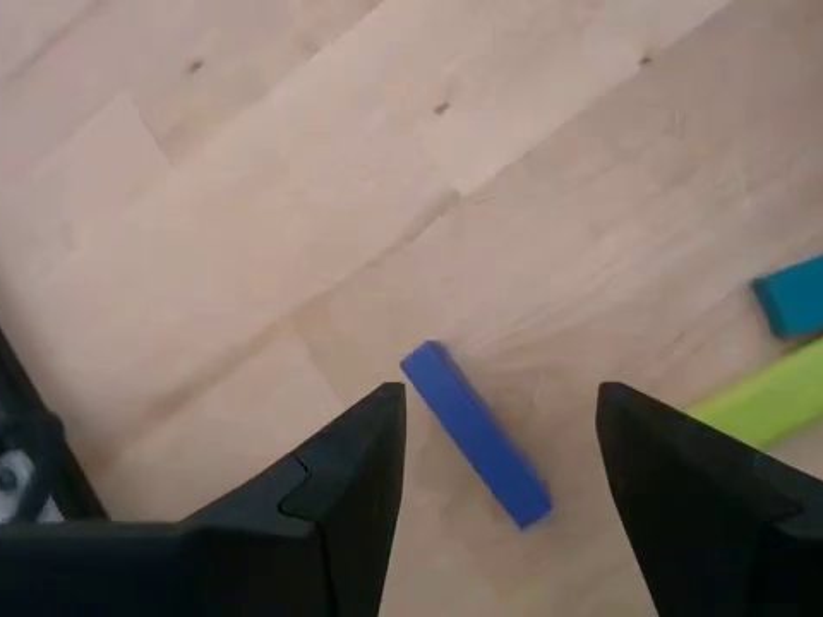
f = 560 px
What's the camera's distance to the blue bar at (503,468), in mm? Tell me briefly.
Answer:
The camera sees the blue bar at (503,468) at a depth of 203mm.
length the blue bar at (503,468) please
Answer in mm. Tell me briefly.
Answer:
The longest measurement of the blue bar at (503,468) is around 76mm.
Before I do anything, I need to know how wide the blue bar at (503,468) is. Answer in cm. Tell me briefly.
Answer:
The true width of the blue bar at (503,468) is 1.6cm.
